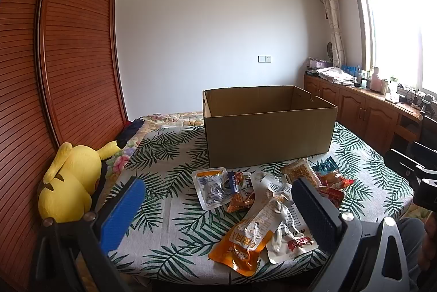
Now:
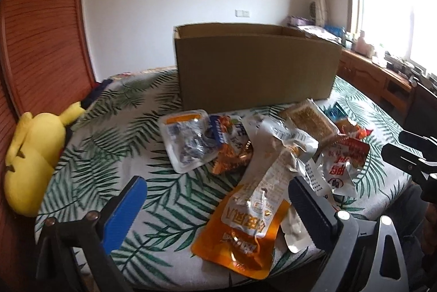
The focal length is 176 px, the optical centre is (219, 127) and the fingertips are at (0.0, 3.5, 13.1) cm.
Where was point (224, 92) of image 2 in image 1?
[240, 154]
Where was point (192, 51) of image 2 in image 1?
[216, 127]
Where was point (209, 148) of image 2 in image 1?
[226, 195]
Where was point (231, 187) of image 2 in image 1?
[238, 221]
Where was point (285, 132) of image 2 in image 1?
[279, 186]
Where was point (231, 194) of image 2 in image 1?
[237, 224]
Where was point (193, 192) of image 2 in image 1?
[213, 223]
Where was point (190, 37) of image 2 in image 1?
[215, 116]
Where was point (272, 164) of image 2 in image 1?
[263, 207]
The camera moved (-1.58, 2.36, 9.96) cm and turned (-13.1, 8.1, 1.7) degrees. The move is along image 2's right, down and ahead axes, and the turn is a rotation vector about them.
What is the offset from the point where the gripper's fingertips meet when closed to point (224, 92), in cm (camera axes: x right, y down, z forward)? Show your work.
In image 1: (240, 154)
Lens distortion: small
Without the rotation = (240, 154) rotated by (13.1, -8.1, -1.7) degrees = (215, 113)
Parallax in y = 113 - 92 = 21 px
Pixels from centre = 113 - 127 = -14 px
Depth = (focal length * move down - pixels from centre * move ahead) / parallax = (176 * 2.36 - (-14) * 9.96) / 21 = (415.36 - (-139.44)) / 21 = 554.8 / 21 = 26.4 cm
Right of the camera: about 0.8 cm
Down from the camera: about -5.4 cm
From the fingertips = (right, down, depth) - fingertips = (0.8, -5.4, 26.4) - (0.0, 3.5, 13.1) = (0.8, -8.9, 13.3) cm
Would closing now pinch that exact spot? no
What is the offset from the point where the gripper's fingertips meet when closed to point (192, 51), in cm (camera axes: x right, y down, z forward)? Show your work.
In image 1: (216, 127)
Lens distortion: too large to triangulate
Estimated depth: about 20.6 cm
Right of the camera: about -3.4 cm
Down from the camera: about -9.6 cm
From the fingertips = (right, down, depth) - fingertips = (-3.4, -9.6, 20.6) - (0.0, 3.5, 13.1) = (-3.4, -13.1, 7.5) cm
Would closing now pinch that exact spot? no
